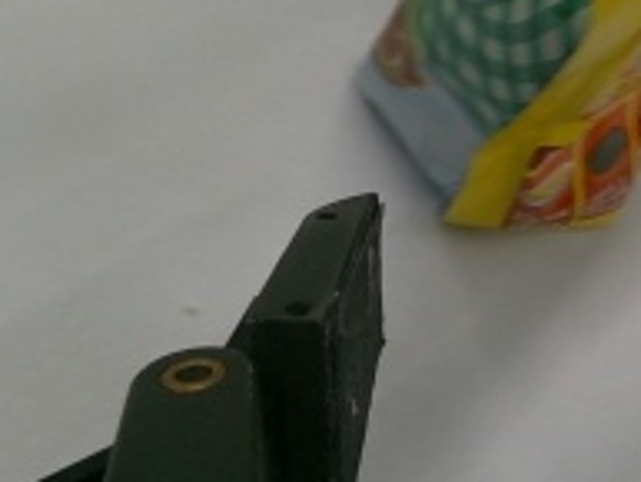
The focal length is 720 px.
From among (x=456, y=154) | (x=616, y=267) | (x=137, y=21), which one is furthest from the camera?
(x=137, y=21)

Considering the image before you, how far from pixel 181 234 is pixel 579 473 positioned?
100 millimetres

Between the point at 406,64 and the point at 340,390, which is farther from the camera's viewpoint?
the point at 406,64

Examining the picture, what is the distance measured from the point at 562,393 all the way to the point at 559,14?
0.087 m

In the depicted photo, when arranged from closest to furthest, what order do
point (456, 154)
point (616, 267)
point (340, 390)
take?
point (340, 390) → point (456, 154) → point (616, 267)

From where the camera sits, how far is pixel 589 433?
0.148 meters

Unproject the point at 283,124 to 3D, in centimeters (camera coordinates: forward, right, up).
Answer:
(18.0, -0.8, 2.8)

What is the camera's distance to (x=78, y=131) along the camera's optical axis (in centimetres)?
17.7

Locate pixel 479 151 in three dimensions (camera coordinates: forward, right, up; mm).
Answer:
(119, 27, 15)

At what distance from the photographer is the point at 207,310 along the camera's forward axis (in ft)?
0.520

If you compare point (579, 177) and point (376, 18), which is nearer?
point (579, 177)

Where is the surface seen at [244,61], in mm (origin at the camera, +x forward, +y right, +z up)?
(188, -18, 45)

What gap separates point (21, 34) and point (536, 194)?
12.9cm

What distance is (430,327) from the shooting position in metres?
0.158

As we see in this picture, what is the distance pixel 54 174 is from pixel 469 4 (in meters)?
0.101

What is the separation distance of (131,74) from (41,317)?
0.205 ft

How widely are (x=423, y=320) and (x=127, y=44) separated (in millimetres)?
100

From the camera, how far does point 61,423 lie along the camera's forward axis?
0.148 m

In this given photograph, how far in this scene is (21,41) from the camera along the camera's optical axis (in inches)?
7.39

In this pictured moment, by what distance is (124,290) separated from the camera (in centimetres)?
16.0

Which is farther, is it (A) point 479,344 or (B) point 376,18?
(B) point 376,18

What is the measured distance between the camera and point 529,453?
0.146m

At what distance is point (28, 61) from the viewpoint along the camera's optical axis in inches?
7.29
